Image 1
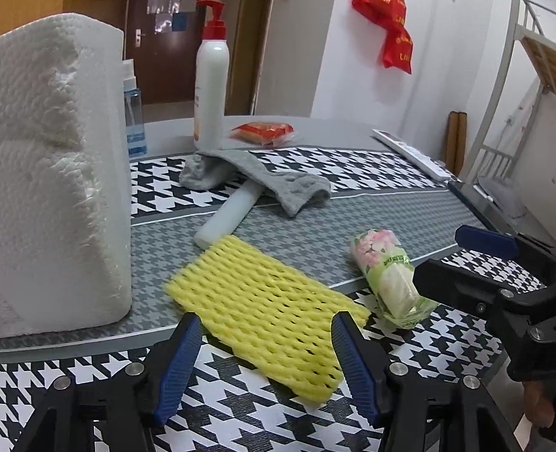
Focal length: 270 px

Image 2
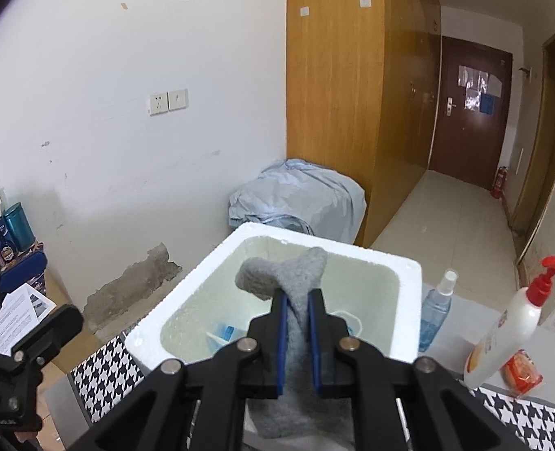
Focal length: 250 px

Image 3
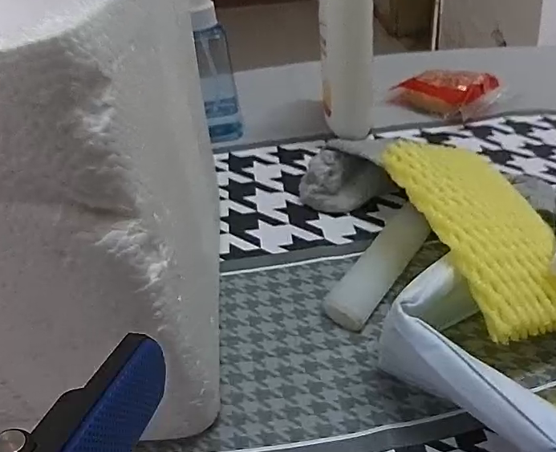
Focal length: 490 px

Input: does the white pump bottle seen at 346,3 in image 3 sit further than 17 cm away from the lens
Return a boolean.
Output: True
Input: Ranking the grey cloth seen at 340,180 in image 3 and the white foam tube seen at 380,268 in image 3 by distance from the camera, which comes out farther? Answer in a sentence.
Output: I'd go with the grey cloth.
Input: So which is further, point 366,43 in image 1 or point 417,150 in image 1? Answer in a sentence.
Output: It's point 366,43 in image 1.
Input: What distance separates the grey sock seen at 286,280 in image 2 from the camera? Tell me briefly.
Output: Depth: 12.1 cm.
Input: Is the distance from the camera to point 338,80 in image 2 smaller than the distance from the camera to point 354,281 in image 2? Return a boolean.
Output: False
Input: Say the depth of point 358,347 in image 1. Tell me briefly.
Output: Somewhere near 8.8 cm.
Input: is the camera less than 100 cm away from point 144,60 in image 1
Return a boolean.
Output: False
